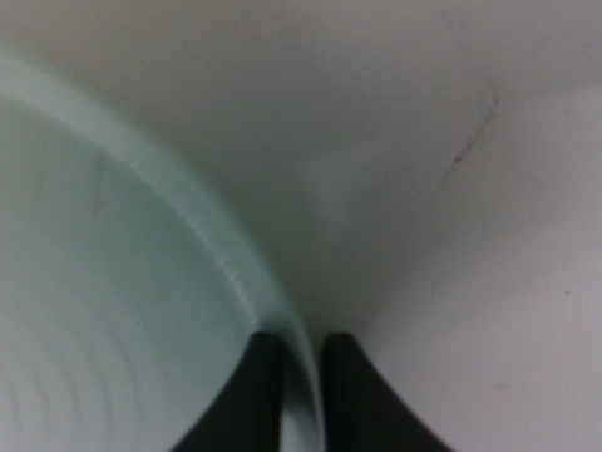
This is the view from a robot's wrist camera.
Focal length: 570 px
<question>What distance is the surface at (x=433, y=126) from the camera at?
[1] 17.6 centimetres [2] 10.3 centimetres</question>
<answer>2</answer>
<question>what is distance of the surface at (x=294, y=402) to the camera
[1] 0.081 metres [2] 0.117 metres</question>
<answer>2</answer>
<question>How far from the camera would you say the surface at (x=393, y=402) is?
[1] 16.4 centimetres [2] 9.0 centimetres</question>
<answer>2</answer>
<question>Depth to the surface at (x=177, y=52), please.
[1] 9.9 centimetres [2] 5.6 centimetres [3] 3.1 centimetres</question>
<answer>1</answer>
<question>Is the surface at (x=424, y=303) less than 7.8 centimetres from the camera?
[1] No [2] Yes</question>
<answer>1</answer>
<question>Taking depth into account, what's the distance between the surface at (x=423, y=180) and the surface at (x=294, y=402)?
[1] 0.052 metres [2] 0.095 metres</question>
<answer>1</answer>
